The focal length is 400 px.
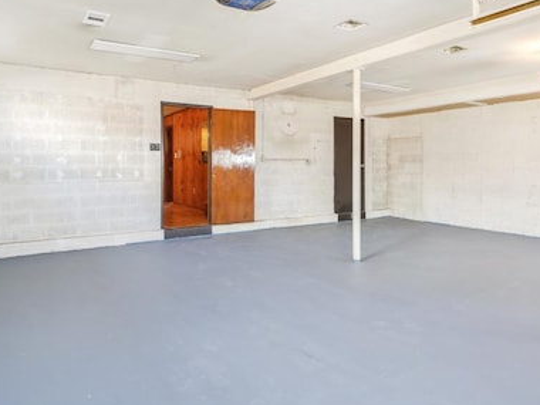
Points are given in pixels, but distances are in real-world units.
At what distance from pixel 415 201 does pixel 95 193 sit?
6.09m

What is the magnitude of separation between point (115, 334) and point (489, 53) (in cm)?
472

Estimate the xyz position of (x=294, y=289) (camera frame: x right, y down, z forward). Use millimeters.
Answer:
(251, 809, 3911)

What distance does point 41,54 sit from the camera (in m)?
4.96

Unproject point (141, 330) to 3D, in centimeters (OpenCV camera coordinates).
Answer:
(-90, 90, 305)

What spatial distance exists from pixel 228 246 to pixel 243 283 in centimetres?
185

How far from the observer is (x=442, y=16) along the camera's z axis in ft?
11.0

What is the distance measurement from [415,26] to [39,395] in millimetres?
3931

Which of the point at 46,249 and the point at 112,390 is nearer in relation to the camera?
the point at 112,390

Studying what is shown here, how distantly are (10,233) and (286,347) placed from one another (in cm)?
454

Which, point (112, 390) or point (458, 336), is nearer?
point (112, 390)

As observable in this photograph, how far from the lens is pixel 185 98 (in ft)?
21.8

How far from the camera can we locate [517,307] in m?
3.29

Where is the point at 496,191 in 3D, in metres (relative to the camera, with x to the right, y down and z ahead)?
(4.03, -0.21, 6.91)

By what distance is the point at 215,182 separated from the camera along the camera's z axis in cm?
707

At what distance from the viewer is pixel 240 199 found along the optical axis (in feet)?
23.9

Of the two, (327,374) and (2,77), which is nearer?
(327,374)

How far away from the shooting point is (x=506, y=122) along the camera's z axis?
667cm

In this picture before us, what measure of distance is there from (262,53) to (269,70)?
871mm

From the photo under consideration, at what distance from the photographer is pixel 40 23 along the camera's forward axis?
12.6 feet

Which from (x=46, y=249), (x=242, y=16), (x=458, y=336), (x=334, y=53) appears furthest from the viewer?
(x=46, y=249)

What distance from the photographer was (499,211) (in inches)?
272

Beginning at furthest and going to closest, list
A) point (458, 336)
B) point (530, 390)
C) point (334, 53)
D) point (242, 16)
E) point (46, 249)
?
point (46, 249) → point (334, 53) → point (242, 16) → point (458, 336) → point (530, 390)
